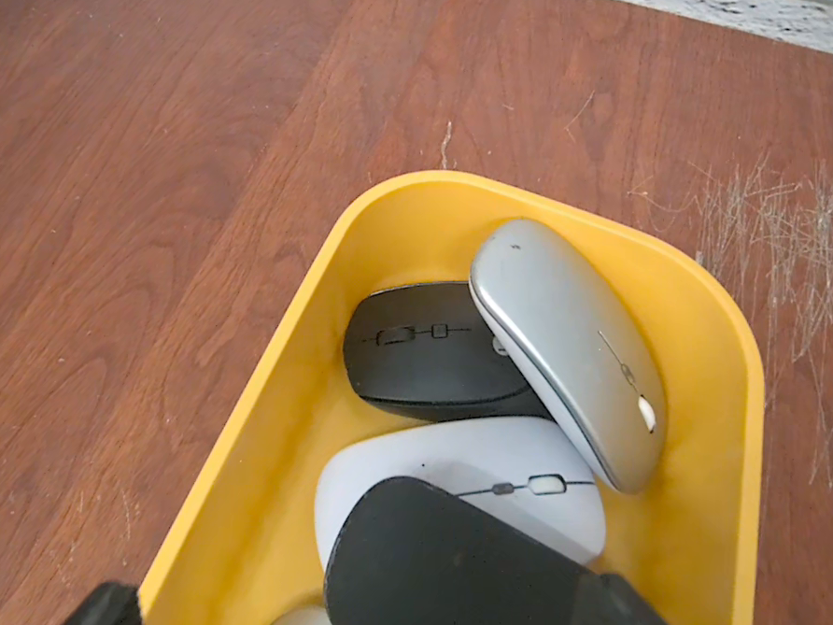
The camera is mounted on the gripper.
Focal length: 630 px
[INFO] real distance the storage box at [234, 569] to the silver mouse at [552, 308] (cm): 15.1
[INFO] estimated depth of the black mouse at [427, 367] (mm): 264
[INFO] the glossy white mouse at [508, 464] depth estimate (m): 0.243
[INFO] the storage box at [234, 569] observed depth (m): 0.237
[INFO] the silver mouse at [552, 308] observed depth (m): 0.238
